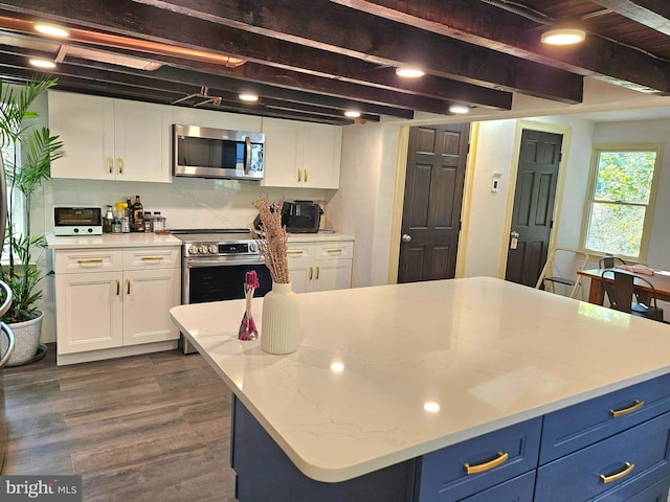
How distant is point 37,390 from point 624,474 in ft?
11.0

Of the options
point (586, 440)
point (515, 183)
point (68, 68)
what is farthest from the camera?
point (515, 183)

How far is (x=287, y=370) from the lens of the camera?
1496 mm

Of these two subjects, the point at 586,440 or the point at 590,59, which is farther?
the point at 590,59

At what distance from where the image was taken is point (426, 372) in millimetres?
1541

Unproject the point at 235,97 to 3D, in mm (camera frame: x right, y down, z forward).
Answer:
(-734, -1126, 3516)

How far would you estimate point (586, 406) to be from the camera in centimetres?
158

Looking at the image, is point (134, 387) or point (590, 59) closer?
point (590, 59)

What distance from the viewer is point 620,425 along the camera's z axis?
1723 millimetres

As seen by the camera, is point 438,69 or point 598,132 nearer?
point 438,69

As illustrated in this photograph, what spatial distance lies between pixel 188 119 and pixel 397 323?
9.32 feet

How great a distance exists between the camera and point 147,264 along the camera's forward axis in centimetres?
371

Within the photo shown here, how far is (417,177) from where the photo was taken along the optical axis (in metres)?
4.63

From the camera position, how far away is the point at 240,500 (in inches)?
78.6

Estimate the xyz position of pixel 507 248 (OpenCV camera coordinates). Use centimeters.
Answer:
(196, -3, 545)

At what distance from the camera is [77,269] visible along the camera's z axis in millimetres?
3467

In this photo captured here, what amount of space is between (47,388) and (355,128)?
3319mm

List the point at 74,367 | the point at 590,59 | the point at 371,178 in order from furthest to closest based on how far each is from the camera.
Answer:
the point at 371,178
the point at 74,367
the point at 590,59

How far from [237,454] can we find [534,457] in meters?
1.15

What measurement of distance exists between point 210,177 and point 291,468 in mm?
3057

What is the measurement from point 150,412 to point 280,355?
181cm

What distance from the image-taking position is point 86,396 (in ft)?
10.3

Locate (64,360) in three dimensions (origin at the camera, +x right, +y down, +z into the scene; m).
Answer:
(-2.02, 0.82, 3.58)
